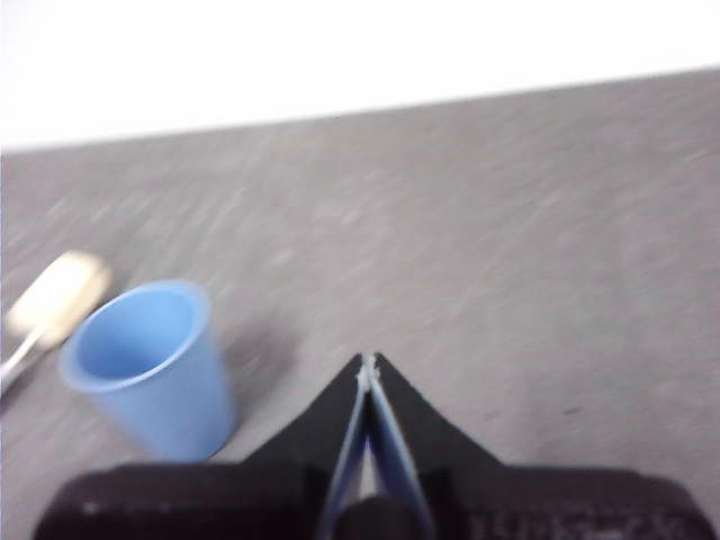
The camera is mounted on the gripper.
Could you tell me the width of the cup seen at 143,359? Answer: Roughly 8.4 cm
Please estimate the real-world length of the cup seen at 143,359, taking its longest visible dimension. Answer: Roughly 11.7 cm
